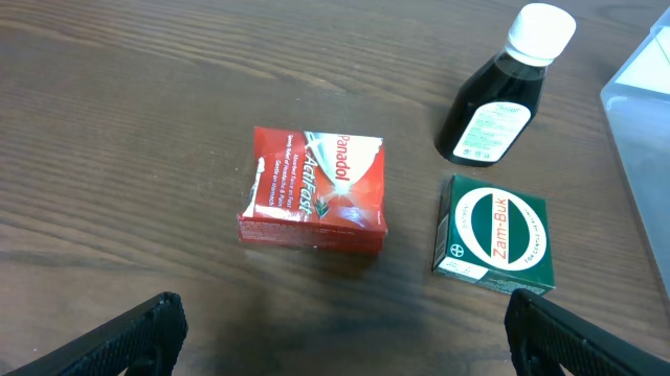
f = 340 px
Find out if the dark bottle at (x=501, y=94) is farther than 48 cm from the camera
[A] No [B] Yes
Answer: [A]
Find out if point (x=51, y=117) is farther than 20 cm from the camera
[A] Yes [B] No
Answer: [A]
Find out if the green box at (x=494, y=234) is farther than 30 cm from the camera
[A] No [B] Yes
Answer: [A]
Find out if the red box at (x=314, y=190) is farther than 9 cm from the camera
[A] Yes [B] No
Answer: [A]
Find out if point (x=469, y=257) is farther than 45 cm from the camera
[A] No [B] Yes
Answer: [A]
